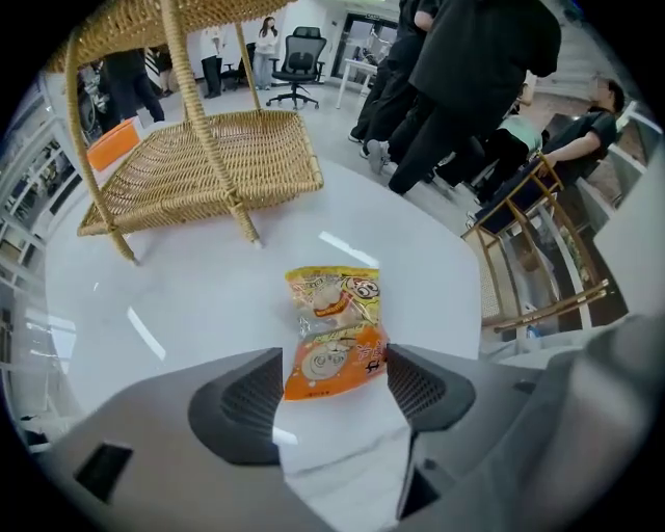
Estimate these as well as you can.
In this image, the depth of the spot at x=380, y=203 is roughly 20 centimetres.
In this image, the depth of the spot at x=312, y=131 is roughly 116 centimetres.
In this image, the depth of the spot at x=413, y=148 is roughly 64 centimetres.
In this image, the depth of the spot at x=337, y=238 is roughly 16 centimetres.
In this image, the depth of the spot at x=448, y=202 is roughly 118 centimetres.
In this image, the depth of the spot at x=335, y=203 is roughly 18 centimetres.
